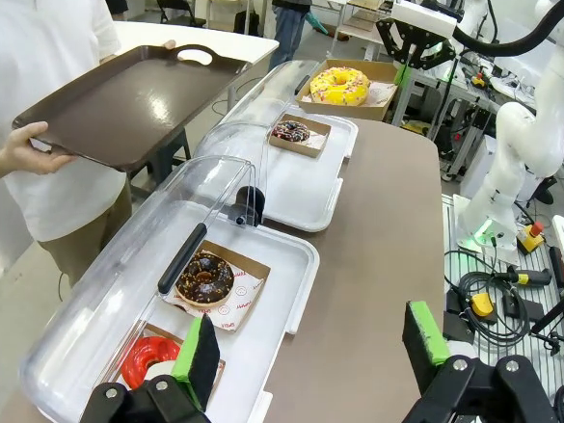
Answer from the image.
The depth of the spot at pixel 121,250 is 51.4 centimeters.
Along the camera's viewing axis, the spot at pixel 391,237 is 64.8 centimeters out.
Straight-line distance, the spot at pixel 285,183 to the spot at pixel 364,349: 36.9 centimeters.
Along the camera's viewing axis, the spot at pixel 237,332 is 46.2 centimeters out.
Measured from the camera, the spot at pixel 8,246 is 139.5 centimeters away.
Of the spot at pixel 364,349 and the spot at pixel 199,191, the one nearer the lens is the spot at pixel 364,349.
